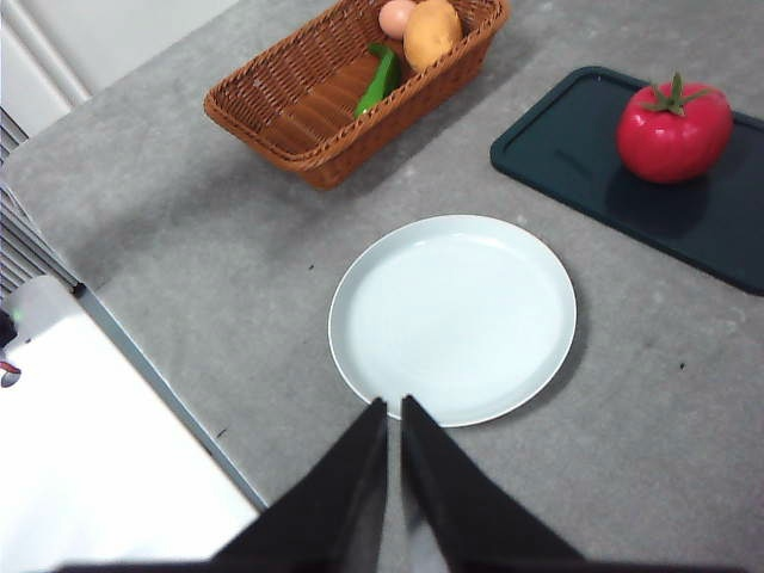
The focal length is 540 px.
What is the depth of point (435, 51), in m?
0.533
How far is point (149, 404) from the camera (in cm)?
43.1
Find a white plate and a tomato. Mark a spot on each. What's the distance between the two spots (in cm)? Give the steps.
White plate: pixel (451, 315), depth: about 41.4 cm
Tomato: pixel (675, 125), depth: about 39.6 cm
Difference in the image plane: about 21.4 cm
Depth difference = 41.4 - 39.6 = 1.8 cm
Distance = sqrt(difference in the image plane^2 + depth difference^2) = sqrt(21.4^2 + 1.8^2) = 21.5 cm
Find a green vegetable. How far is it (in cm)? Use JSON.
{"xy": [386, 80], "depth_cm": 54.6}
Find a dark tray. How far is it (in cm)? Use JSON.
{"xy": [558, 149], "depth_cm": 49.0}
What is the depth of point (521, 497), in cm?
33.5
